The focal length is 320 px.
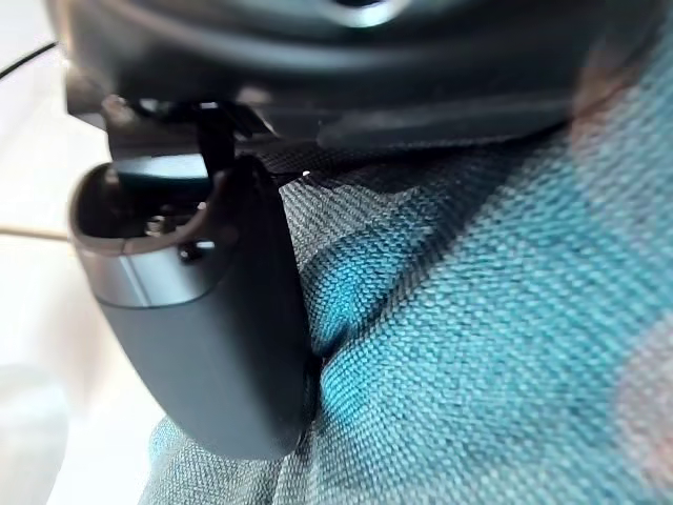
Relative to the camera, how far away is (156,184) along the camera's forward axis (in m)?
0.057

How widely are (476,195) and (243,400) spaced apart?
0.216ft

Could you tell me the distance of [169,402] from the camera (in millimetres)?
75

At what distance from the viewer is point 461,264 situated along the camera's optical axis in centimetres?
6.4

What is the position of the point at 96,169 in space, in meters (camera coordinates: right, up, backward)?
(-0.049, 0.017, -0.062)

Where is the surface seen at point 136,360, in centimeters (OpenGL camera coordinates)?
(-4.7, -2.3, -7.2)

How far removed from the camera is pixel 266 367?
0.069 m

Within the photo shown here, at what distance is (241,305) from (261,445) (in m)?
0.040

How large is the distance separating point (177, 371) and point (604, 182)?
8.5cm

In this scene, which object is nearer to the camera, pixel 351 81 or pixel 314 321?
pixel 351 81

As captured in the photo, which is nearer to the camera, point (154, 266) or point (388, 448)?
point (154, 266)

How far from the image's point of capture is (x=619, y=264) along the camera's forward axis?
0.049 meters

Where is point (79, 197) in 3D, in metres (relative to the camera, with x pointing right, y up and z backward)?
(-0.054, 0.012, -0.064)

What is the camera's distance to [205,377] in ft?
0.212

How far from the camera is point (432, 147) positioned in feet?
0.213

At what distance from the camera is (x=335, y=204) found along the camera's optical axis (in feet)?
0.251

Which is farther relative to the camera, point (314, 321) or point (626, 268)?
point (314, 321)

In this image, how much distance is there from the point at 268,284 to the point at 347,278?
19 millimetres

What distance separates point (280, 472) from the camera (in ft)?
0.276
